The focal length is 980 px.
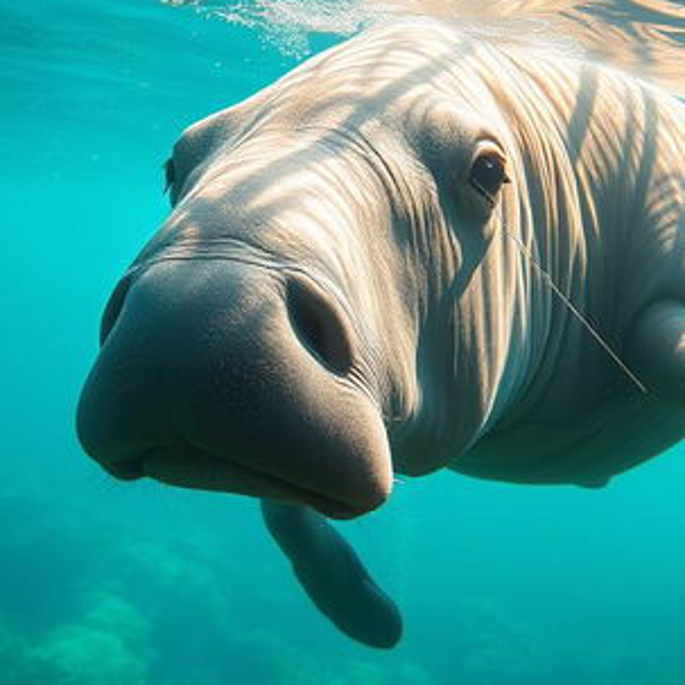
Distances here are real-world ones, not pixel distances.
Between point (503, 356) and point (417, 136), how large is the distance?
2.18 ft

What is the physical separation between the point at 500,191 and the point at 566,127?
1.20 metres

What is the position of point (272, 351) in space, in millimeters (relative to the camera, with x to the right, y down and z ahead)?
(-113, 15, 1574)

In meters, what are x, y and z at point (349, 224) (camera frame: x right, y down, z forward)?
(0.01, -0.24, 2.03)

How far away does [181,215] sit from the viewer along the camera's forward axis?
192 cm

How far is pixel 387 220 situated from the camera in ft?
7.30

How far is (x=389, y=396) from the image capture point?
6.63 feet

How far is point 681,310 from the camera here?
3692mm

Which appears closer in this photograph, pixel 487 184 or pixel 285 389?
pixel 285 389

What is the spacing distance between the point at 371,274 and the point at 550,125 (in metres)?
1.85

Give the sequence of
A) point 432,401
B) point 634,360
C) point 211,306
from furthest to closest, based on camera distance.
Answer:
point 634,360
point 432,401
point 211,306

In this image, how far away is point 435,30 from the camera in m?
3.63

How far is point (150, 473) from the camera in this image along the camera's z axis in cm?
180

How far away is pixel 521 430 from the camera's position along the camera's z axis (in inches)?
146

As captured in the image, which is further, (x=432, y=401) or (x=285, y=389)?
(x=432, y=401)

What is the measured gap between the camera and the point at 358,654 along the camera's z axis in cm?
2629

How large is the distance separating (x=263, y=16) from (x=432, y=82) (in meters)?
13.8

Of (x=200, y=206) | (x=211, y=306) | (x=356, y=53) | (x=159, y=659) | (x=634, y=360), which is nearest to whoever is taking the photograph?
(x=211, y=306)

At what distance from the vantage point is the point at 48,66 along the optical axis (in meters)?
21.1

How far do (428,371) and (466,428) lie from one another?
12.5 inches

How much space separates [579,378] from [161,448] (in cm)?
229

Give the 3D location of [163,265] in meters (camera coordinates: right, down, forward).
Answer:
(-0.31, -0.13, 1.69)

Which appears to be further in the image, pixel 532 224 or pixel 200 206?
pixel 532 224
